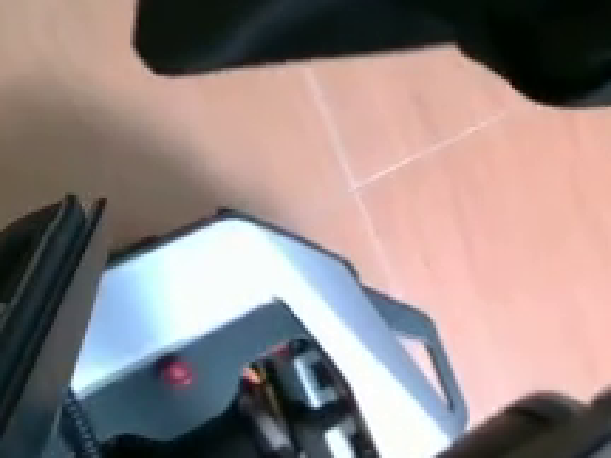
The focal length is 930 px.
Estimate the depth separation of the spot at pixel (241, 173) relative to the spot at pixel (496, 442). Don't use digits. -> Thirty-two inches
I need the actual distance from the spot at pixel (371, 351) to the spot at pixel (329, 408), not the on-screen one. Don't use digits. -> Four inches
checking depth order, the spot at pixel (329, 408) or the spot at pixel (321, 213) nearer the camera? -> The spot at pixel (329, 408)
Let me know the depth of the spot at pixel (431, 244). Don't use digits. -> Fifty-four inches
